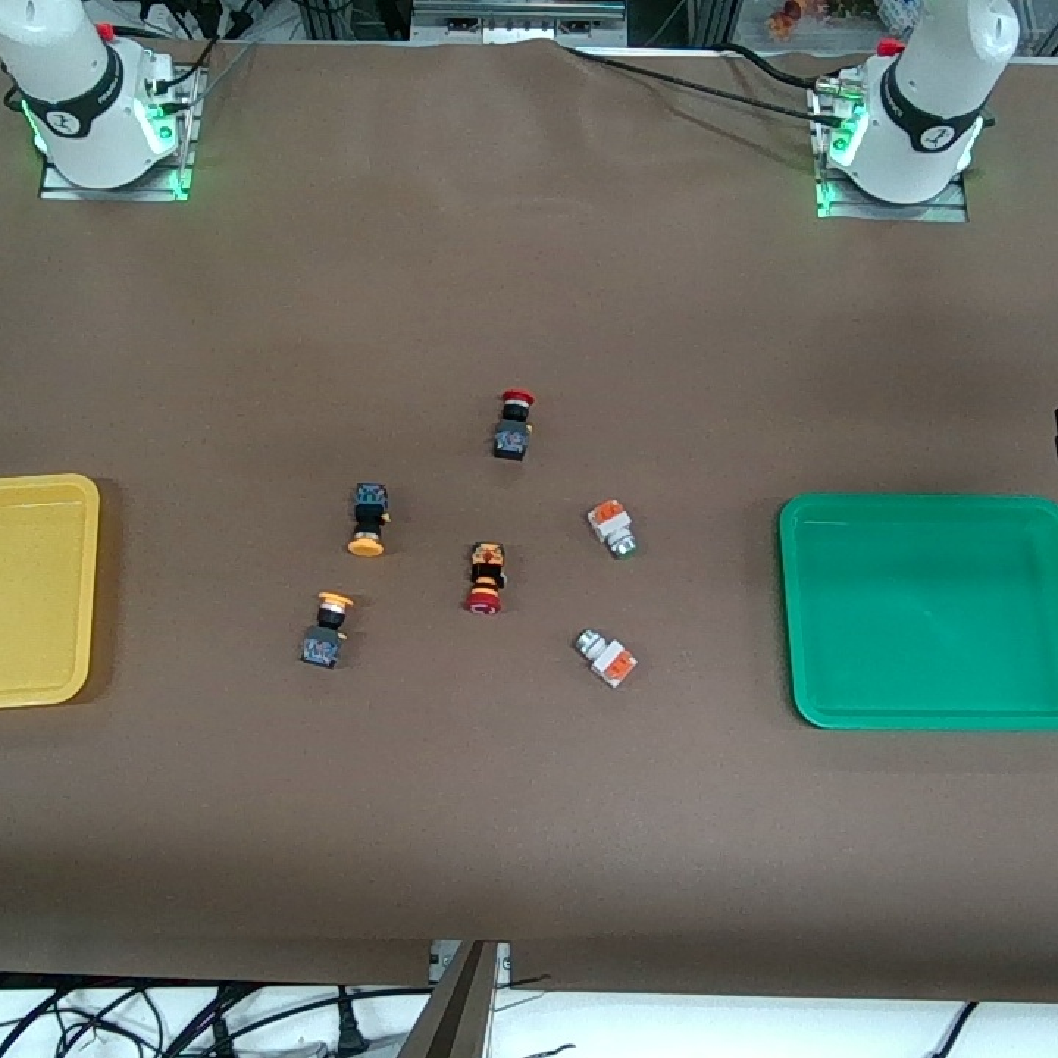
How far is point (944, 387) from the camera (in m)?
1.165
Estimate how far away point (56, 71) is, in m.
1.094
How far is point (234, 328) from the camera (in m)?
1.192
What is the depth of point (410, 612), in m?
1.078
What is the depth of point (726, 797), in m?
1.014
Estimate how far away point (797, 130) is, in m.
1.285
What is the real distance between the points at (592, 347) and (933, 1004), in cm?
80.0
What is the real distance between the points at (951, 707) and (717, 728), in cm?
25.5
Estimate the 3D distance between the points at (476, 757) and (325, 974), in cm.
26.0
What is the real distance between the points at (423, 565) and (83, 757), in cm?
41.9
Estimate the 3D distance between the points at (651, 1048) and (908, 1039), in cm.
25.5
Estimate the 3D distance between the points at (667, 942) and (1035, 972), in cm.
36.7
